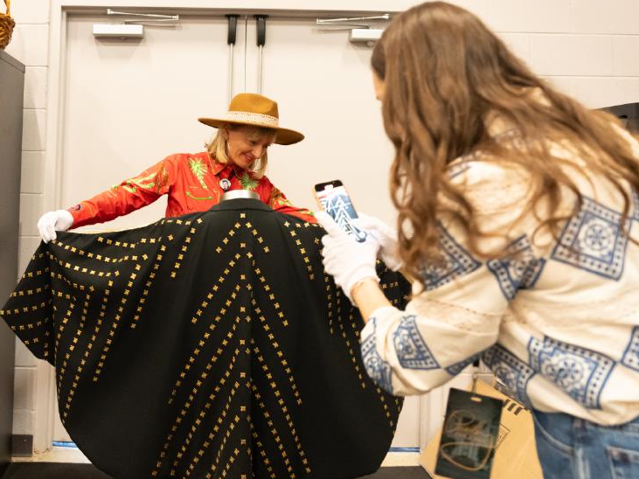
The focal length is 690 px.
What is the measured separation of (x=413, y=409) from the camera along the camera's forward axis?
303 centimetres

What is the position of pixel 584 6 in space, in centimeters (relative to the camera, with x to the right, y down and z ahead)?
(110, -97, 295)

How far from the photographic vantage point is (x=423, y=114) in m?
0.84

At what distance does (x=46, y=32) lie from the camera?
2.79m

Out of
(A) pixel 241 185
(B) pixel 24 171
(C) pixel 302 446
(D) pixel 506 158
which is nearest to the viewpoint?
(D) pixel 506 158

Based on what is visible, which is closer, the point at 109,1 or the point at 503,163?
the point at 503,163

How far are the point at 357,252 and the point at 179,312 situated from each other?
0.72 meters

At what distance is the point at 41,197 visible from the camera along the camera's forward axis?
2.76 metres

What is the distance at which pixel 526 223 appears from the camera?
2.54 ft

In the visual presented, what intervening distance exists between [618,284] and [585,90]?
2.39 m

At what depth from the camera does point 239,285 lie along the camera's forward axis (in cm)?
167

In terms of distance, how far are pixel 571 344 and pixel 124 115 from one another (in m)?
2.46

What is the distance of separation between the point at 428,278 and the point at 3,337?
223cm

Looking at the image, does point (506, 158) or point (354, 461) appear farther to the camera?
point (354, 461)

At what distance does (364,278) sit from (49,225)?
1030mm

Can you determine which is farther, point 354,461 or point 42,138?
point 42,138

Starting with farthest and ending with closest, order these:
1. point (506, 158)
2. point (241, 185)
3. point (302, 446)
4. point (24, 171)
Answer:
1. point (24, 171)
2. point (241, 185)
3. point (302, 446)
4. point (506, 158)

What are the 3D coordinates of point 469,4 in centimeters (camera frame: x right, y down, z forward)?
(62, -97, 291)

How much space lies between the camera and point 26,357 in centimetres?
277

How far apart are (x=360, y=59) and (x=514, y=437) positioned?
1654 millimetres

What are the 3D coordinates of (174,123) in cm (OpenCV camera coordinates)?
(-61, -49, 291)

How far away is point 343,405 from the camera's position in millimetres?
1712

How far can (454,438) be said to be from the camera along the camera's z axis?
3.35 feet
